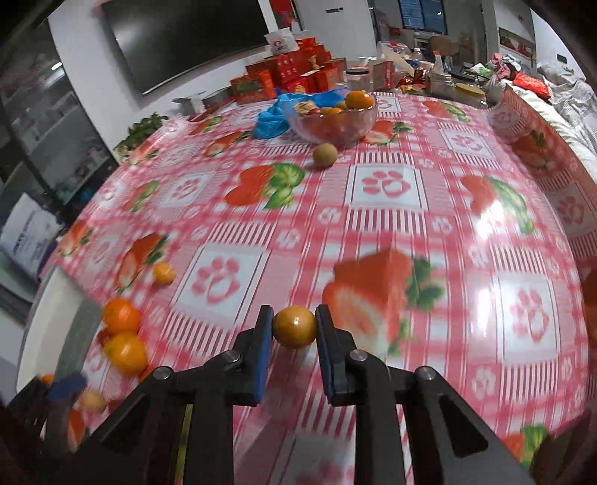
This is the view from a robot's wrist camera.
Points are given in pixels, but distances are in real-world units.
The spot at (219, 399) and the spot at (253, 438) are 8.8 cm apart.
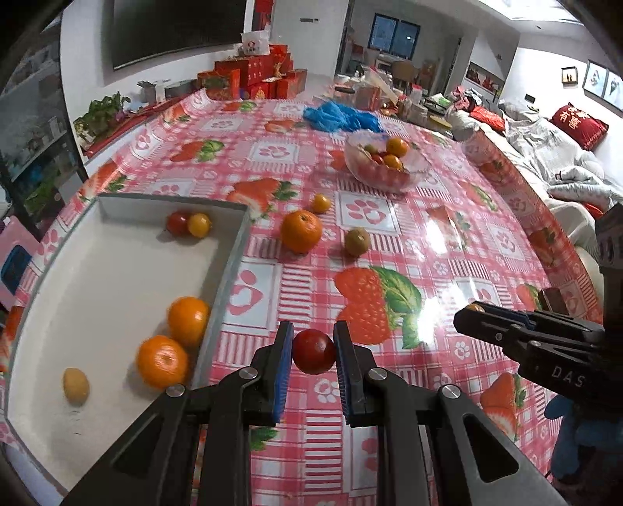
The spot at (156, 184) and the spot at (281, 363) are 31.3 cm apart.
